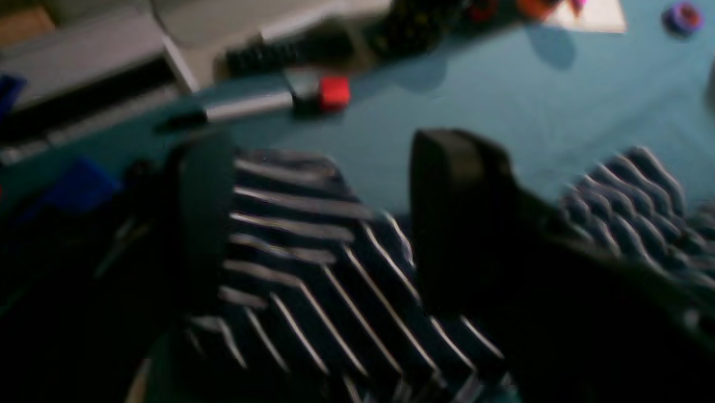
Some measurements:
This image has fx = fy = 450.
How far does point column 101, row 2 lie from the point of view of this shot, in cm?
Around 42.5 cm
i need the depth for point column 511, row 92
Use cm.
Around 55.3 cm
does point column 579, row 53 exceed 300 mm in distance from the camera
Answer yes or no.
Yes
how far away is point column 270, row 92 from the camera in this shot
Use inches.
Around 19.0 in
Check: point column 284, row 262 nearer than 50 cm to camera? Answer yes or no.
Yes
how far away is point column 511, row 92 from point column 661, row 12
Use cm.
Around 28.9 cm
